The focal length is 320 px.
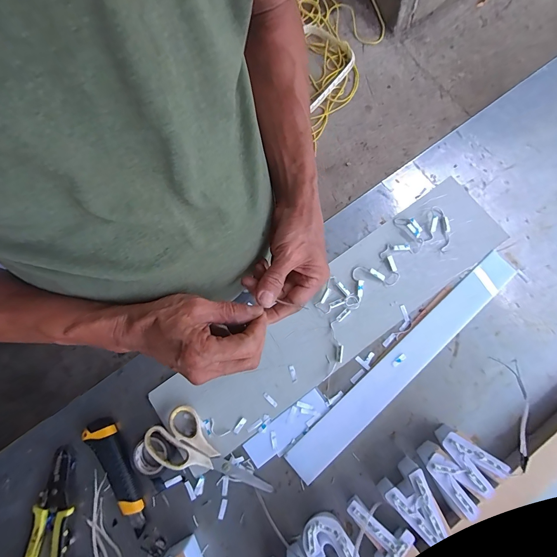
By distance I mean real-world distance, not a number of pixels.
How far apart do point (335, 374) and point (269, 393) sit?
103 mm

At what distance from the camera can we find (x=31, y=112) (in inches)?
6.42

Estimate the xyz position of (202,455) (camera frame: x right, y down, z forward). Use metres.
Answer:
(-0.106, 0.247, 0.441)

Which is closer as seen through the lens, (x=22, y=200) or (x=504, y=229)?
(x=22, y=200)

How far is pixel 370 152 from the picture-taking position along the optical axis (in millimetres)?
1407

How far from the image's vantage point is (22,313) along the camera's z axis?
28.6cm

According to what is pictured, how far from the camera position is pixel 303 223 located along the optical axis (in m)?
0.326

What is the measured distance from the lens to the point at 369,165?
1.389 meters

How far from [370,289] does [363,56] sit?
1.539m

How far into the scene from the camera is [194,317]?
0.285 metres

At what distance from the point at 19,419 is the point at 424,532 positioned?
1.423m

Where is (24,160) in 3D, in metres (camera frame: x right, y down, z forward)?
(-0.141, -0.066, 0.175)

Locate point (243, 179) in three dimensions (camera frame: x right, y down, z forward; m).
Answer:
(-0.034, -0.094, 0.301)

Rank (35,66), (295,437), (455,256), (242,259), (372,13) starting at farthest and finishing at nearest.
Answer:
(372,13), (455,256), (295,437), (242,259), (35,66)

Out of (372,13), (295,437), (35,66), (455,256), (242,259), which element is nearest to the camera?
(35,66)

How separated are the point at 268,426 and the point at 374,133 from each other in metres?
1.415

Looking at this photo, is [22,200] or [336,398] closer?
[22,200]

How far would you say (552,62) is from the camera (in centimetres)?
60.1

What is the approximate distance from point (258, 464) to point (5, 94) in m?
0.479

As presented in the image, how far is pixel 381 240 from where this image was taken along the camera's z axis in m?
0.520

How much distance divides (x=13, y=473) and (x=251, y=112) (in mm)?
591

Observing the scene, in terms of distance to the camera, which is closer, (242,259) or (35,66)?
(35,66)

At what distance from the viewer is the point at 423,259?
513 mm
